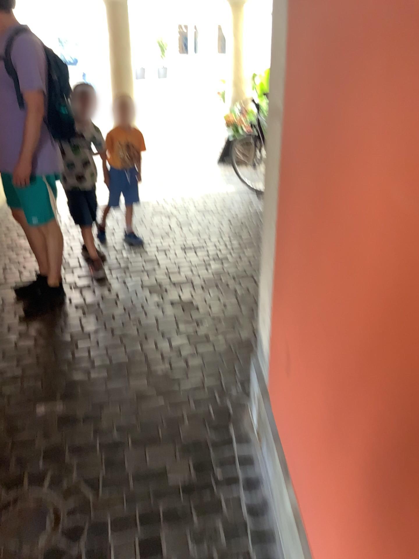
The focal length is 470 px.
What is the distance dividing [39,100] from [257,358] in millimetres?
1615

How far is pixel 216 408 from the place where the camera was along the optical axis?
2082 mm

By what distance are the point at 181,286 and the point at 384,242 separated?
8.51 ft

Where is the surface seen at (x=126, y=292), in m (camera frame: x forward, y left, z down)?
(3.14, 0.55, 0.13)

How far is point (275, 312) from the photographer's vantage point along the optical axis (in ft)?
4.84

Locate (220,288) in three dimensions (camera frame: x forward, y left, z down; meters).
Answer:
(3.19, -0.08, 0.10)

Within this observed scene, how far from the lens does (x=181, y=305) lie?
2.97 metres

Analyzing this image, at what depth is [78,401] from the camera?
2.11 metres

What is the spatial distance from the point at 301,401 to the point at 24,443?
124 cm

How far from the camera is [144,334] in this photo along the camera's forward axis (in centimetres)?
266

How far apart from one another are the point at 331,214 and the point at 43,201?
6.76 ft

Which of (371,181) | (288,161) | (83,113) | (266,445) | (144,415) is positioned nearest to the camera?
(371,181)

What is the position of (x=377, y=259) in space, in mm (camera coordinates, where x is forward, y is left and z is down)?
(710, -256, -21)

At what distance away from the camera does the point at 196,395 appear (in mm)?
2166

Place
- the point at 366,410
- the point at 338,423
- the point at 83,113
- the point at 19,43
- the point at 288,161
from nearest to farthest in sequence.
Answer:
the point at 366,410
the point at 338,423
the point at 288,161
the point at 19,43
the point at 83,113

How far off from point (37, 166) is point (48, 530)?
1753 mm

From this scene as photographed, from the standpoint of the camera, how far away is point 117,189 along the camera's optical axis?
3.62m

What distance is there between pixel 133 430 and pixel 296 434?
0.89 meters

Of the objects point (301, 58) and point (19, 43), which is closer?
point (301, 58)

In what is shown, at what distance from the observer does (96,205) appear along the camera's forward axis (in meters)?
3.38

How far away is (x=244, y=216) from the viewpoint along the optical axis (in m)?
4.65

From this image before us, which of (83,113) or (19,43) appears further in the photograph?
(83,113)

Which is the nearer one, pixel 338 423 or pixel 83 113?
pixel 338 423
